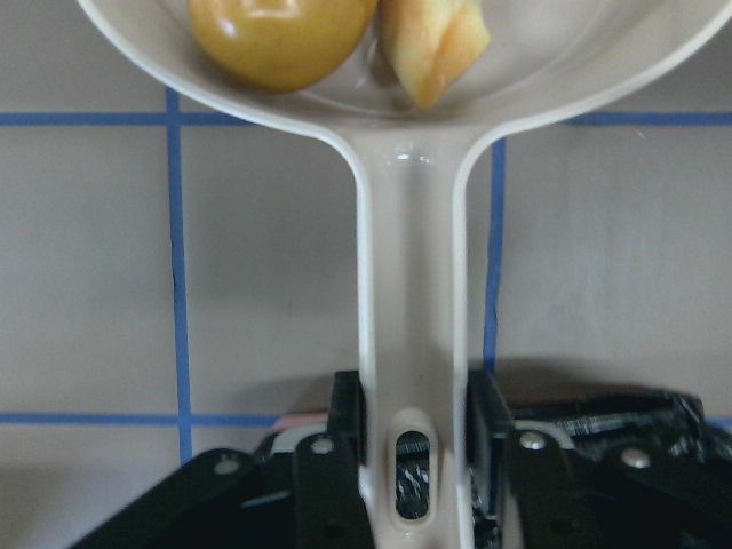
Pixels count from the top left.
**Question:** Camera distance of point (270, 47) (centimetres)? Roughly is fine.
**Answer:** 17 centimetres.

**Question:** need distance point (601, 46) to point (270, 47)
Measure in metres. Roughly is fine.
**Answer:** 0.12 metres.

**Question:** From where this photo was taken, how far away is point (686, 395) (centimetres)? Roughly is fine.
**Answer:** 38 centimetres.

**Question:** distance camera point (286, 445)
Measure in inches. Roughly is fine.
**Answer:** 5 inches.

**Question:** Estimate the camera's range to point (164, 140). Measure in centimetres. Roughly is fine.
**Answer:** 37 centimetres.

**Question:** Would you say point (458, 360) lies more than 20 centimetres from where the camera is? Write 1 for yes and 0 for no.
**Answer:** 0

